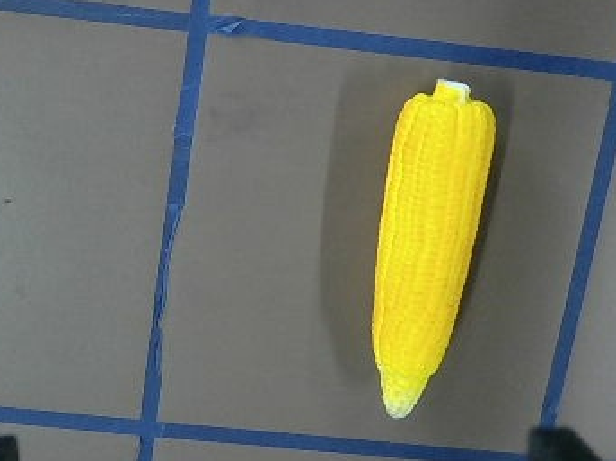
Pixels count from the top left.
In reality, the corn is 1.8 in wide.
The distance between the lens and the corn is 16.9 in.
